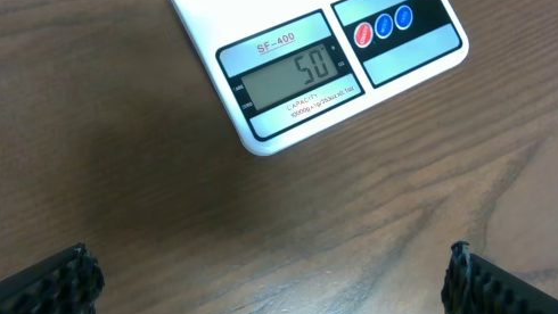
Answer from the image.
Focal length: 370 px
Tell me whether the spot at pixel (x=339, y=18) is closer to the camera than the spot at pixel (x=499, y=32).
Yes.
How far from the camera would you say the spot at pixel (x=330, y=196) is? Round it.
21 centimetres.
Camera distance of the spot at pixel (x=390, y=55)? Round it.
21 centimetres.
